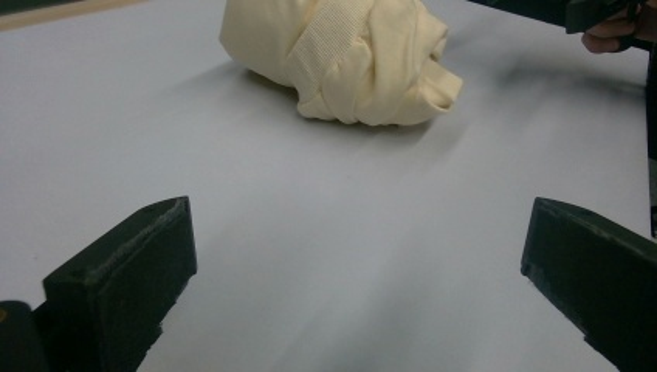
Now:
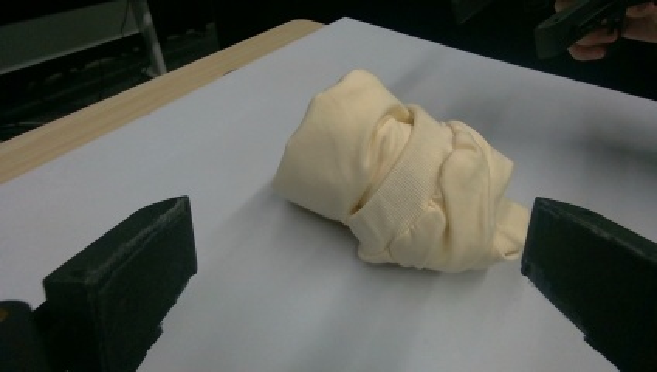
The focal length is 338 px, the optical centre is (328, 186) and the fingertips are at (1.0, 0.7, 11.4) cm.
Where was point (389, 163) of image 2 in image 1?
[323, 1]
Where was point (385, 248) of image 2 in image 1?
[317, 91]
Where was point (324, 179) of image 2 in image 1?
[263, 18]
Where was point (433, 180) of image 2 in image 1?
[362, 19]
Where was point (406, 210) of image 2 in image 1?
[335, 45]
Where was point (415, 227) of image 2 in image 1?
[343, 61]
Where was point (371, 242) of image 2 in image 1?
[305, 85]
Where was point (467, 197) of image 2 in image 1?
[393, 36]
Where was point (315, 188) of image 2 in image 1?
[256, 31]
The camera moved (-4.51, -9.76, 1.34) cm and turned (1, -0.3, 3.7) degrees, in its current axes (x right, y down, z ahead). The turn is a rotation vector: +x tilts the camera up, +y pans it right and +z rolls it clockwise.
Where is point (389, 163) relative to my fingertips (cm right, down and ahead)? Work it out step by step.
Match in image 1: (323, 1)
Lens distortion: small
Without the rotation = (323, 1) rotated by (-1, 0.3, -3.7) degrees = (313, 9)
Shift in y = 9 - 163 = -154 px
Pixels from centre = 9 - 186 = -177 px
Depth = (focal length × move down - pixels from centre × move ahead) / shift = (338 × (-9.76) - (-177) × 1.34) / (-154) = (-3298.88 - (-237.18)) / (-154) = -3061.7 / (-154) = 19.9 cm
Right of the camera = (x - centre x) × depth / focal length = (389 - 328) × 19.9 / 338 = 3.6 cm
Down from the camera = (y - centre y) × depth / focal length = (163 - 186) × 19.9 / 338 = -1.4 cm
Offset = (right, down, depth) - fingertips = (3.6, -1.4, 19.9) - (1.0, 0.7, 11.4) = (2.6, -2.1, 8.5) cm
Would closing now pinch that exact spot? no
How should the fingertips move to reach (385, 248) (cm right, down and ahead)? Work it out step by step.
Match in image 1: (317, 91)
Lens distortion: small
Without the rotation = (317, 91) rotated by (-1, 0.3, -3.7) degrees = (313, 98)
Shift in y = 98 - 248 = -150 px
Pixels from centre = 98 - 186 = -88 px
Depth = (focal length × move down - pixels from centre × move ahead) / shift = (338 × (-9.76) - (-88) × 1.34) / (-150) = (-3298.88 - (-117.92)) / (-150) = -3180.96 / (-150) = 21.2 cm
Right of the camera = (x - centre x) × depth / focal length = (385 - 328) × 21.2 / 338 = 3.6 cm
Down from the camera = (y - centre y) × depth / focal length = (248 - 186) × 21.2 / 338 = 3.9 cm
Offset = (right, down, depth) - fingertips = (3.6, 3.9, 21.2) - (1.0, 0.7, 11.4) = (2.6, 3.2, 9.8) cm
Would closing now pinch that exact spot? no
